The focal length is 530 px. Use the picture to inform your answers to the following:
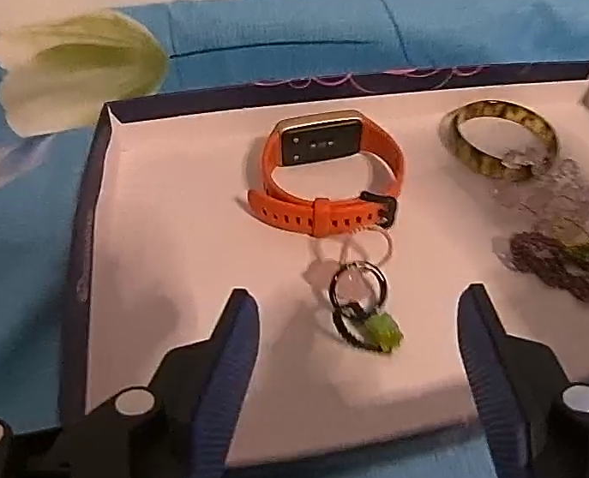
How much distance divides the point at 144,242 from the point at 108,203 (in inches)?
1.09

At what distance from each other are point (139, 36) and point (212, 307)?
0.190 m

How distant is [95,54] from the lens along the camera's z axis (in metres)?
0.301

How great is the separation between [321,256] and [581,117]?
0.638 feet

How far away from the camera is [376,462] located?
158mm

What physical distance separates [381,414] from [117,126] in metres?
0.188

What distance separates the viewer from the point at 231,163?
0.845 ft

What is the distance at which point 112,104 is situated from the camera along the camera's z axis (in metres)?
0.250

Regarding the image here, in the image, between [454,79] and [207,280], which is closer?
[207,280]

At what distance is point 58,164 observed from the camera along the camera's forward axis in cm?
26.3

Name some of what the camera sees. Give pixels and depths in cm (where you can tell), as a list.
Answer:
- tray (113, 161): 24.8 cm
- beaded chain (579, 272)
- bangle (495, 138)
- orange watch (321, 175): 25.1 cm

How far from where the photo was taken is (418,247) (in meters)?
0.221

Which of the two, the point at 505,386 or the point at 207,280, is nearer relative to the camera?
the point at 505,386

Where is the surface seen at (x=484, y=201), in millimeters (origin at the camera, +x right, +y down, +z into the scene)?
(90, -17, 238)

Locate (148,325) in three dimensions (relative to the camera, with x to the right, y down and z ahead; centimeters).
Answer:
(-5.6, 3.4, 19.6)

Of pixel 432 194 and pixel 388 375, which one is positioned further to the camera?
pixel 432 194

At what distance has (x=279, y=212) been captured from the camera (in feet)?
0.726

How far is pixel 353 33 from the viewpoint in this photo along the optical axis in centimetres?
31.3
